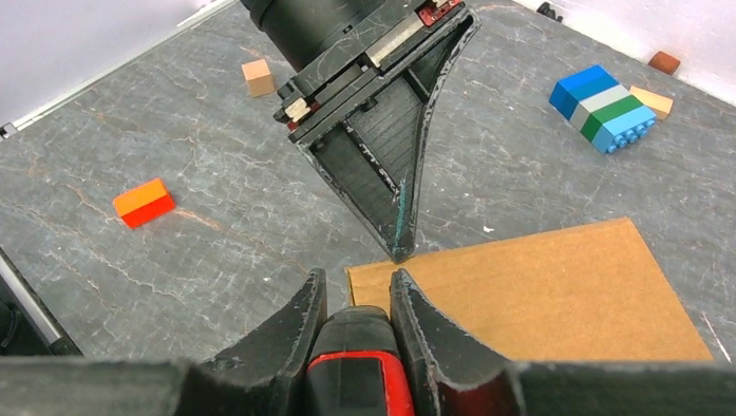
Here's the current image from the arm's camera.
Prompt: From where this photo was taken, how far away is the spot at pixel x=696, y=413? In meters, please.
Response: About 0.032 m from the camera.

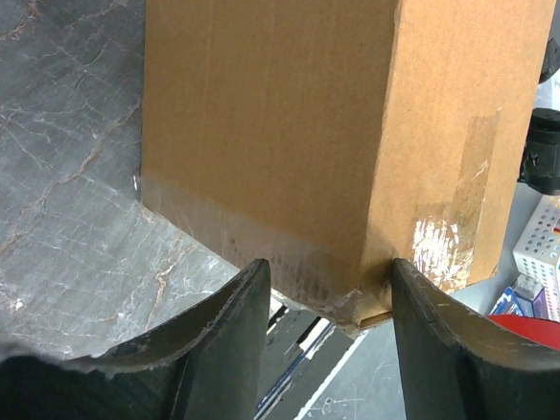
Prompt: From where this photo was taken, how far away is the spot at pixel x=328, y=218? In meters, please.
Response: About 0.139 m from the camera.

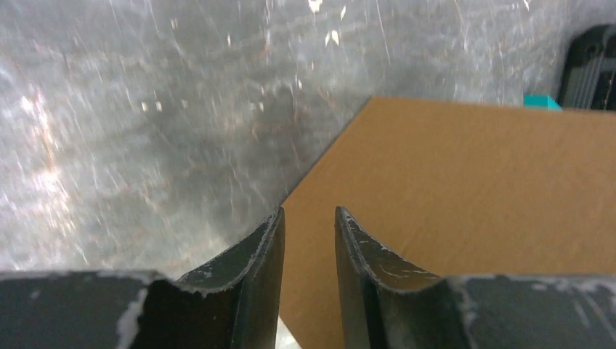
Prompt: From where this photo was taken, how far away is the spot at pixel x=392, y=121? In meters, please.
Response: About 0.220 m from the camera.

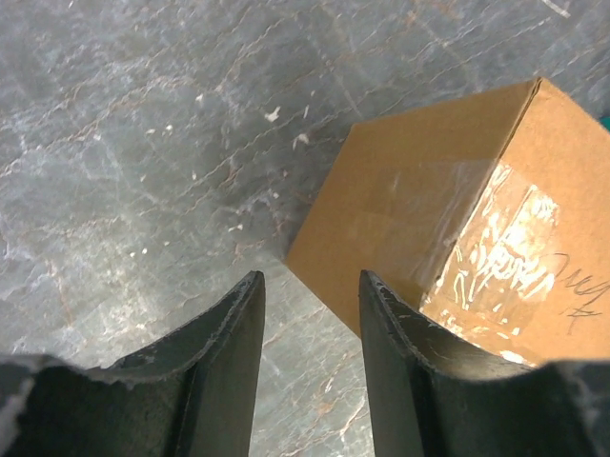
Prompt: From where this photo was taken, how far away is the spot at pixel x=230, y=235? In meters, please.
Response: About 0.273 m from the camera.

